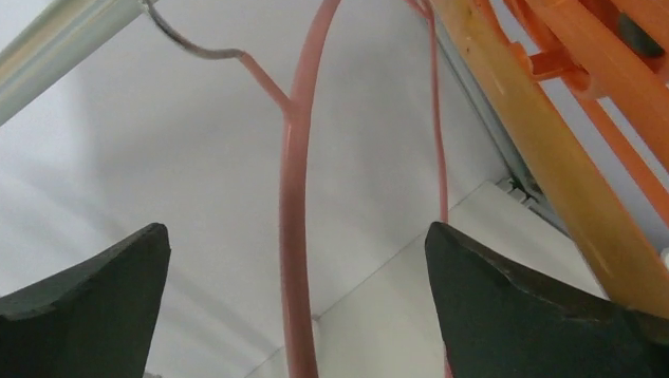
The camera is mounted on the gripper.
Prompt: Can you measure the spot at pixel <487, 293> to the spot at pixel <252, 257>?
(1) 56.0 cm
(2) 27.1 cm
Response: (1)

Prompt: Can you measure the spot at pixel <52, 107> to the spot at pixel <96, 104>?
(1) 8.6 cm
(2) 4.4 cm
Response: (2)

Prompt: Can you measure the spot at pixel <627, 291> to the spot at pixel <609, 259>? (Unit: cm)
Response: 0.7 cm

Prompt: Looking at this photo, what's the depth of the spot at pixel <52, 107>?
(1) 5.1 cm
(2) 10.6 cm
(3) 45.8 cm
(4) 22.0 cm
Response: (3)

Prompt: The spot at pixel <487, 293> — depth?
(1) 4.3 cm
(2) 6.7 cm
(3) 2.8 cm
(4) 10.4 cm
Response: (4)

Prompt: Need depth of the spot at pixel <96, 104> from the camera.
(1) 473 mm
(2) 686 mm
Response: (1)

